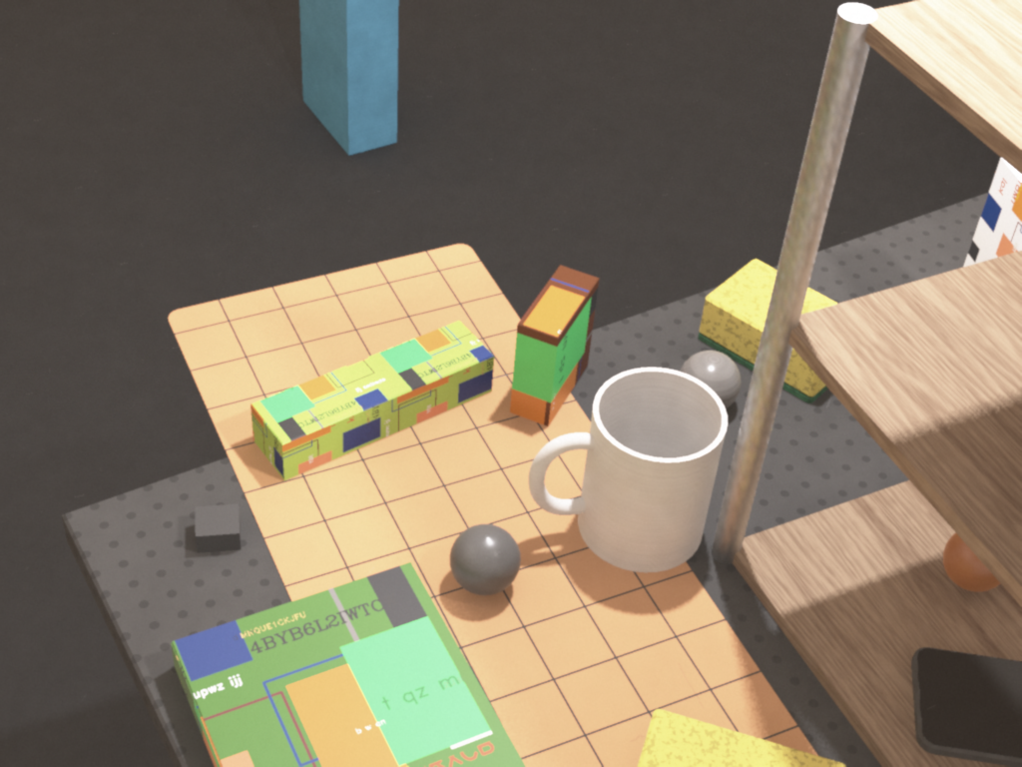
The block near (218, 528) lies at a distance from the mug near (635, 488) of about 0.25 m.
The distance from the spot at pixel (36, 718) to the box near (371, 398) is 0.83 m.
Between the spot at pixel (505, 408) and the spot at pixel (36, 718), the more distant from the lens is the spot at pixel (36, 718).
In this image, the depth of the mug near (635, 488) is roughly 0.88 m.
